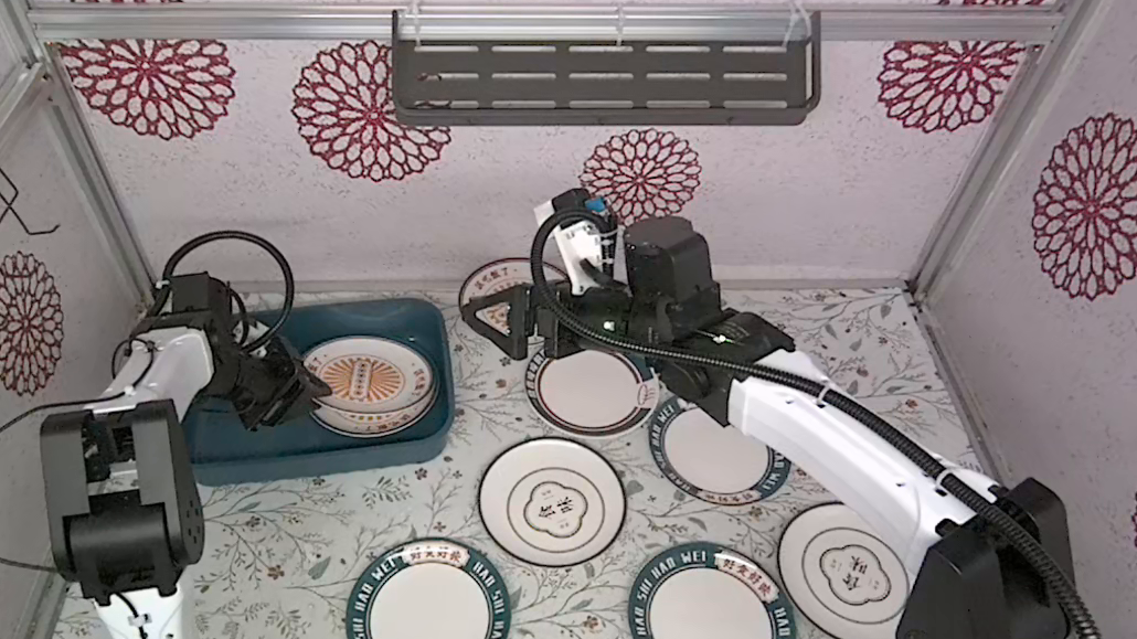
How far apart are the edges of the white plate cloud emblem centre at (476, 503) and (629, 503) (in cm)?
18.6
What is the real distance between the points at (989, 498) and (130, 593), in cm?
58.3
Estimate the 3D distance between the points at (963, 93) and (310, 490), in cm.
97.1
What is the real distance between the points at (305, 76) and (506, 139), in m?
0.269
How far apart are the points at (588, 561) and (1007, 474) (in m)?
0.598
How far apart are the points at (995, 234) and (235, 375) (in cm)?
102.0
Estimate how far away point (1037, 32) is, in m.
0.966
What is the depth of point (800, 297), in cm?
123.9
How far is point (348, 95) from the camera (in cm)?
104.7
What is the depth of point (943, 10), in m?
0.965
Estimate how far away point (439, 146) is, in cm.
110.8
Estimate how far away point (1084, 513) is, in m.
0.966
